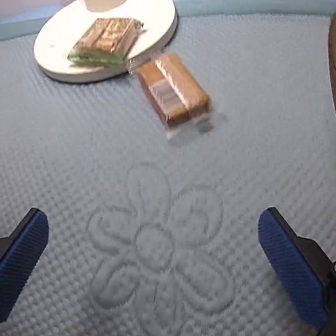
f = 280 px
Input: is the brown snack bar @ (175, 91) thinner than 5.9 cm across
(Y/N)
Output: Y
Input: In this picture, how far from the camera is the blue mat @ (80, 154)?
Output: Approximately 20.7 cm.
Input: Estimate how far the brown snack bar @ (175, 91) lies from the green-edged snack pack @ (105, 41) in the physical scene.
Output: Straight line: 7.6 cm.
